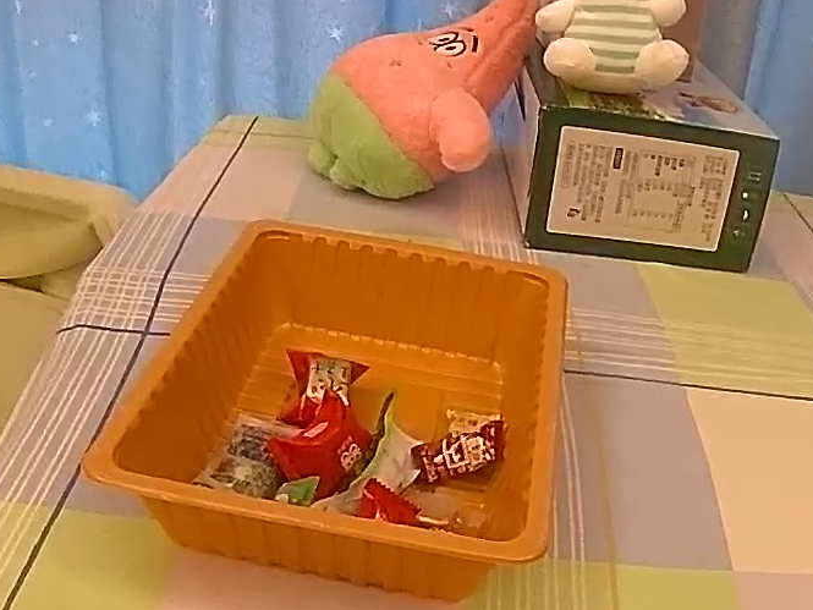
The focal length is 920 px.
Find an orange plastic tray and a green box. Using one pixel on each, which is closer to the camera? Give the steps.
Orange plastic tray: pixel (468, 331), depth ≈ 61.4 cm
Green box: pixel (665, 172), depth ≈ 71.4 cm
Compare the depths: 61.4 < 71.4
Closer: orange plastic tray
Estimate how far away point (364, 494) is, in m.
0.463
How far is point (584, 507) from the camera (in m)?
0.517
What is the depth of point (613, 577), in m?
0.474
